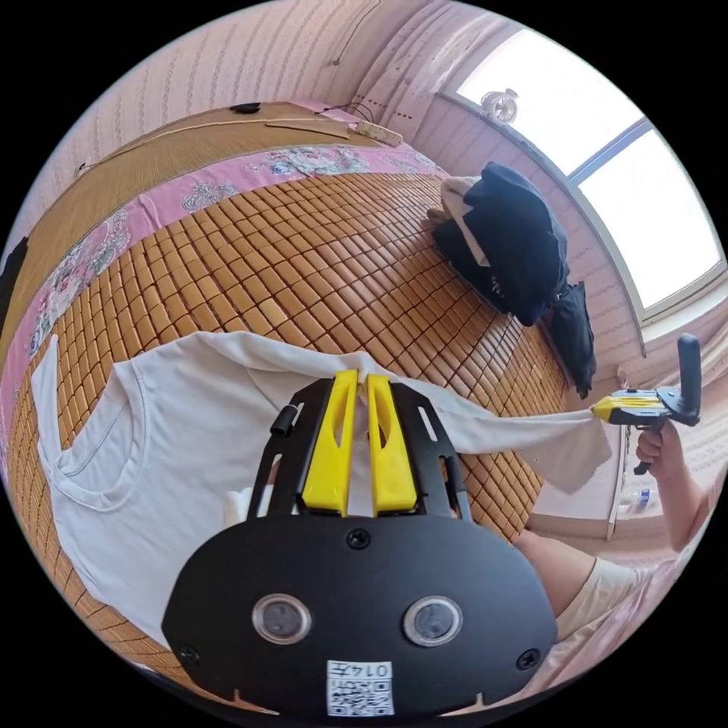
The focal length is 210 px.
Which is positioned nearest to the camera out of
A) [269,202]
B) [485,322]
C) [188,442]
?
[188,442]

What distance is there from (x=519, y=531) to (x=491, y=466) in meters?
0.218

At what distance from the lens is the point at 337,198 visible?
376 millimetres

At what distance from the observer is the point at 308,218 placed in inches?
13.02

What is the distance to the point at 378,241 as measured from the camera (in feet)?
1.240

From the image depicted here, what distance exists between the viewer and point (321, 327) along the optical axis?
11.17 inches

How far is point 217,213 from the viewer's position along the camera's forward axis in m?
0.268

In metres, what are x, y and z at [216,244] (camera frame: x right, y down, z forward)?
(-0.245, -0.205, 0.256)

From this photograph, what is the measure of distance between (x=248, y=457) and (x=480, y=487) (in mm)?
363

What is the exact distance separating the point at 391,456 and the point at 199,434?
23.8 centimetres

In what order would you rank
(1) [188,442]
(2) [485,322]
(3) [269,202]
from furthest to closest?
1. (2) [485,322]
2. (3) [269,202]
3. (1) [188,442]

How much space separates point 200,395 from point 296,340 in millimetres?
138

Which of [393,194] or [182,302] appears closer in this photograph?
[182,302]

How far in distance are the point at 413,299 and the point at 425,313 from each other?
0.105ft

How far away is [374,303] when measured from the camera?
0.328 meters

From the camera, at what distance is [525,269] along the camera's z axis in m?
0.304

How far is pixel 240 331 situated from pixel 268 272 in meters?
0.110

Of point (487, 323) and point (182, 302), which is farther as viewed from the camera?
point (487, 323)

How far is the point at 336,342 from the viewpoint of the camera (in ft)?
0.939

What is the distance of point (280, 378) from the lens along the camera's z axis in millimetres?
239

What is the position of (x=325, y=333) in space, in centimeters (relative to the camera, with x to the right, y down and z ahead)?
(-5.8, -5.2, 28.5)

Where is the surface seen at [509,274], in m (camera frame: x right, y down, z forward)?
(0.276, -0.190, 0.337)

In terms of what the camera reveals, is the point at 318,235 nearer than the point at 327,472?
No
